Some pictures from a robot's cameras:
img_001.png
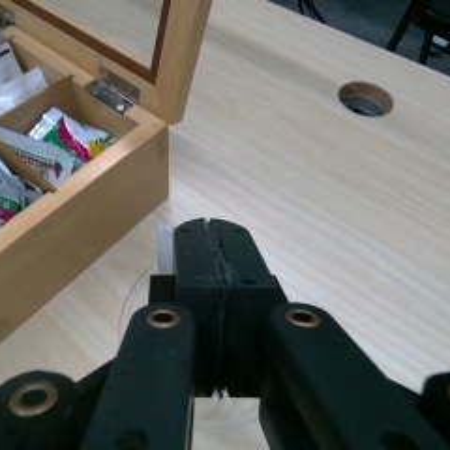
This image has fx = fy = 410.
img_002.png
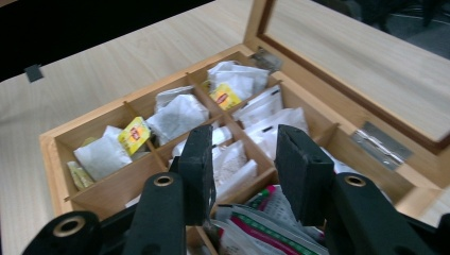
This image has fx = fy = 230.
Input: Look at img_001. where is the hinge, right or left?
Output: left
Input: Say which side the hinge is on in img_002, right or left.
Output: right
